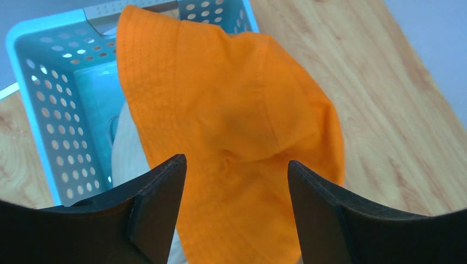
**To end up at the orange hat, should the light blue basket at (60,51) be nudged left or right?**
Right.

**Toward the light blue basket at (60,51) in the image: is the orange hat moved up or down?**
Up.

